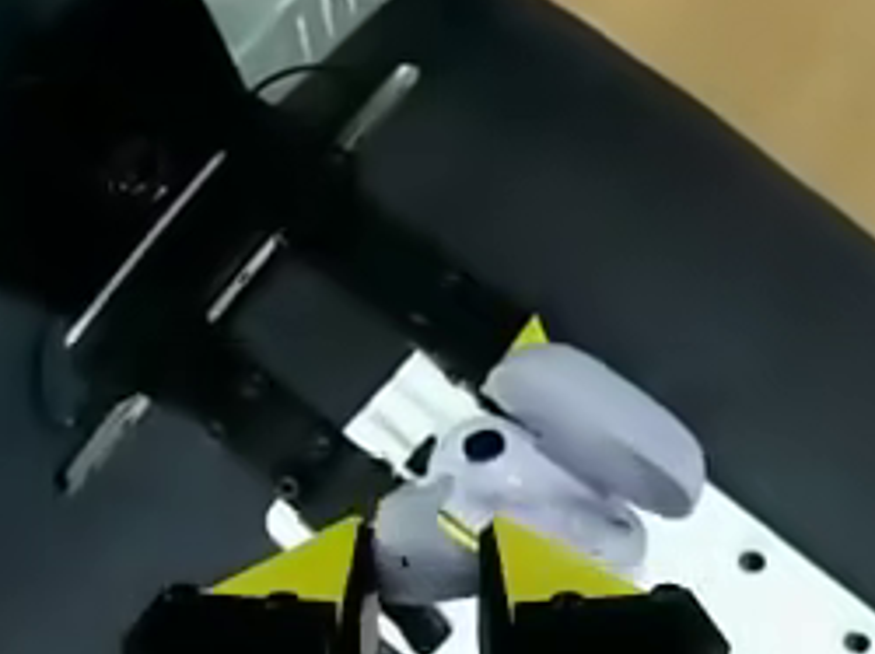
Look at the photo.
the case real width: 2 centimeters
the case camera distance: 14 centimeters
